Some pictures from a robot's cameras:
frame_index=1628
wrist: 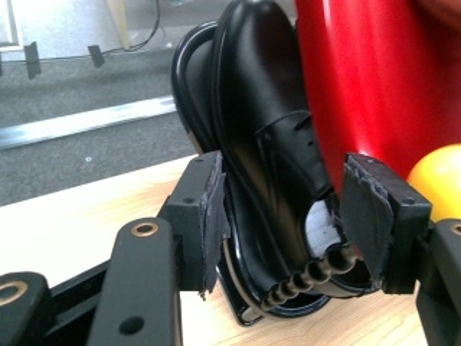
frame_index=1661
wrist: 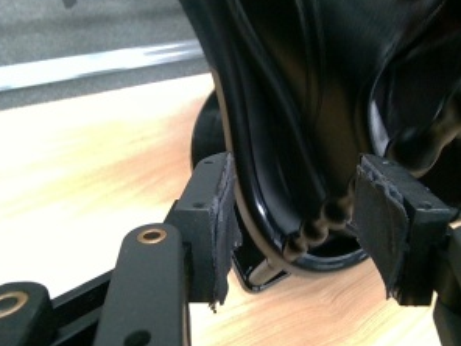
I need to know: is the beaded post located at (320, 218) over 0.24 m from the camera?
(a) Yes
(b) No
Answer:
b
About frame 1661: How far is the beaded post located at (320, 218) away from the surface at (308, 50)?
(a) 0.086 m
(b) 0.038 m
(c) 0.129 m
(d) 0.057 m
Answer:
a
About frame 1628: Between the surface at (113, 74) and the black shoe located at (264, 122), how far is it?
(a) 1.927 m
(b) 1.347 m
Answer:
b
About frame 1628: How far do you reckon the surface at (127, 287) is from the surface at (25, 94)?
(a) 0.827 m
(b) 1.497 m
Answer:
b
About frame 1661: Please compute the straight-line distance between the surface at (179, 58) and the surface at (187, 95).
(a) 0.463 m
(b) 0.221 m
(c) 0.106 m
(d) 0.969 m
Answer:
d
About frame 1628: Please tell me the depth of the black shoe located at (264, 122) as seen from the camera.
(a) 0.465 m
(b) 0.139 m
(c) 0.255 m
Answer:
c
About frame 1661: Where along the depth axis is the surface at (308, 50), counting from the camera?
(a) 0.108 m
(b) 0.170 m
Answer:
b
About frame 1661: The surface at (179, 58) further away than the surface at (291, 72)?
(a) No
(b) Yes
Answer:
b
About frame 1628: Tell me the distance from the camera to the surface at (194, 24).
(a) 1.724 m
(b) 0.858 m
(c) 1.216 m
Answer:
a
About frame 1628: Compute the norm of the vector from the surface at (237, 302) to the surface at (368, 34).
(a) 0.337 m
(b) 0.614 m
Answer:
a
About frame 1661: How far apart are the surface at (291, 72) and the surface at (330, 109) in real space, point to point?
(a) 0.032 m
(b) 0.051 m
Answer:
a
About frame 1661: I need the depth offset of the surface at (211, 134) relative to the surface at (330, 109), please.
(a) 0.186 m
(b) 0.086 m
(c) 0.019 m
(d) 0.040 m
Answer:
a
